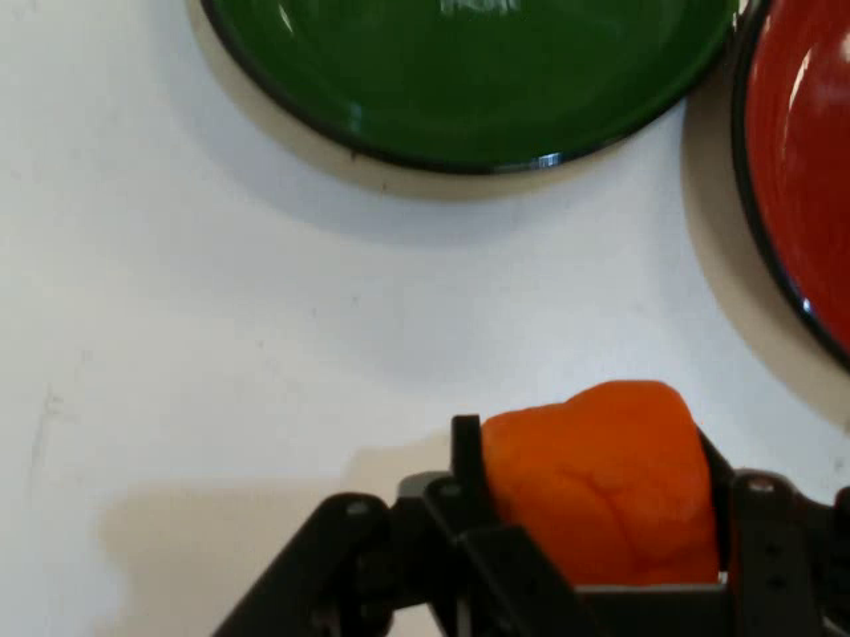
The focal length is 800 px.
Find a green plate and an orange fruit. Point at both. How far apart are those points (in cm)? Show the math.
Green plate: pixel (465, 80), depth ≈ 32.7 cm
Orange fruit: pixel (604, 482), depth ≈ 14.2 cm
Offset across the image ≈ 12.7 cm
Depth offset = 32.7 − 14.2 = 18.5 cm
Total distance = √(offset across the image² + depth offset²) = √(12.7² + 18.5²) = 22.4 cm
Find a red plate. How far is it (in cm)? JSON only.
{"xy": [797, 174], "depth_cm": 30.7}
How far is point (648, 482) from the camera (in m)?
0.141
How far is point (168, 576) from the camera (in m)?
0.294
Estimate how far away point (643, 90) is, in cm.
31.0
